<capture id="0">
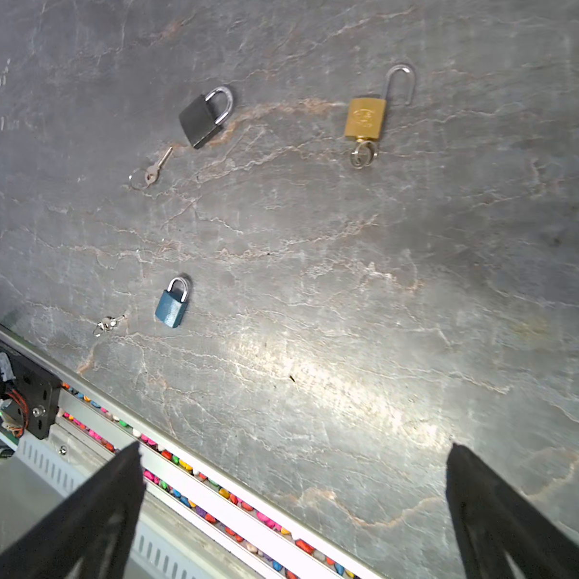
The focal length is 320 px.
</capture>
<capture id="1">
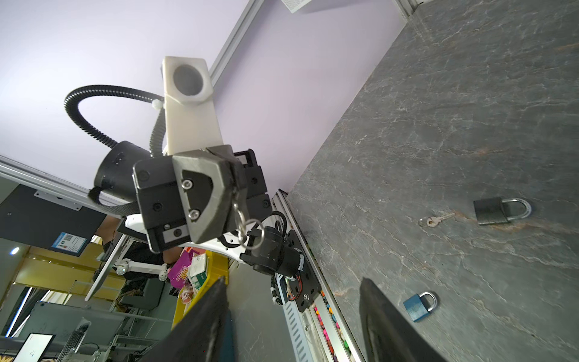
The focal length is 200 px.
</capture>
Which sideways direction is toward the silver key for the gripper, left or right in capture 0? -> Left
